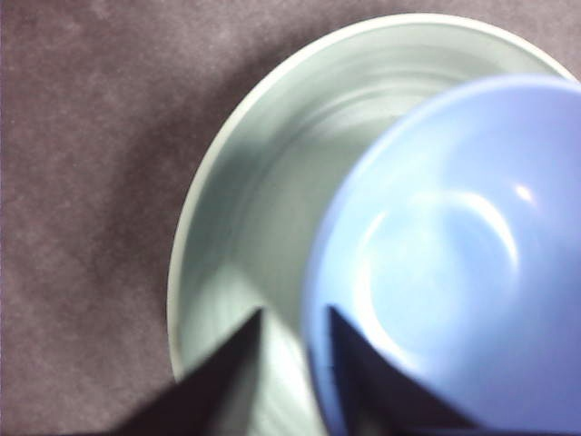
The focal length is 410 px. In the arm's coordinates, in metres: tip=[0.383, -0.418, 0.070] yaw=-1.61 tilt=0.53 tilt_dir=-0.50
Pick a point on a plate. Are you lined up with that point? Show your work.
Plate: at (270, 172)
Where the gripper would land: (300, 317)
Offset right in the image ≈ -0.003 m
Offset up in the image ≈ 0.051 m
Image right, in the arm's axes = (cos(yaw), sin(yaw)) = (cos(-1.61), sin(-1.61)) = (-0.039, -0.999)
Image up, in the arm's axes = (-sin(yaw), cos(yaw)) = (0.999, -0.039)
Move = offset right × image right + offset up × image up = -0.003 × (-0.039, -0.999) + 0.051 × (0.999, -0.039) = (0.051, 0.001) m
Goal = tip + move = (0.383, -0.418) + (0.051, 0.001) = (0.434, -0.417) m
Length of the move = √(0.051² + 0.001²) = 0.051 m
Lined up (within 0.02 m)? 0.051 ≥ 0.02, so no
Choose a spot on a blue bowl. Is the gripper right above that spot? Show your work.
Blue bowl: at (447, 253)
Where the gripper would land: (300, 317)
Offset right in the image ≈ 0.065 m
Offset up in the image ≈ 0.019 m
Image right, in the arm's axes = (cos(yaw), sin(yaw)) = (cos(-1.61), sin(-1.61)) = (-0.039, -0.999)
Image up, in the arm's axes = (-sin(yaw), cos(yaw)) = (0.999, -0.039)
Move = offset right × image right + offset up × image up = 0.065 × (-0.039, -0.999) + 0.019 × (0.999, -0.039) = (0.016, -0.066) m
Goal = tip + move = (0.383, -0.418) + (0.016, -0.066) = (0.399, -0.484) m
Length of the move = √(0.016² + (-0.066)²) = 0.068 m
Lined up (within 0.02 m)? 0.068 ≥ 0.02, so no
